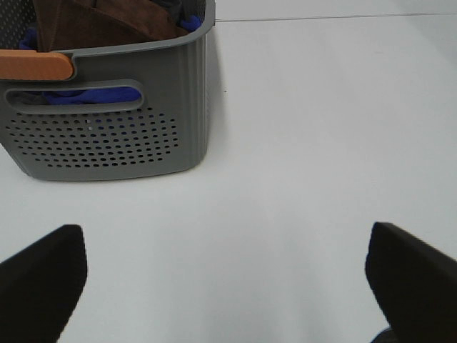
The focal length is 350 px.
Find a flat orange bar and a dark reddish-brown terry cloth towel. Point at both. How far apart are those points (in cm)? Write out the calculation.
Flat orange bar: at (32, 66), depth ≈ 28.6 cm
Dark reddish-brown terry cloth towel: at (101, 21), depth ≈ 43.5 cm
Gap across the image ≈ 9.2 cm
Depth gap = 43.5 − 28.6 = 14.9 cm
Total distance = √(gap across the image² + depth gap²) = √(9.2² + 14.9²) = 17.5 cm
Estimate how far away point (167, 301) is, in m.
0.348
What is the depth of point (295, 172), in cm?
45.2
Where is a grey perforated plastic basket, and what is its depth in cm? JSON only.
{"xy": [108, 143], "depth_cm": 37.7}
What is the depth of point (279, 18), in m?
0.698
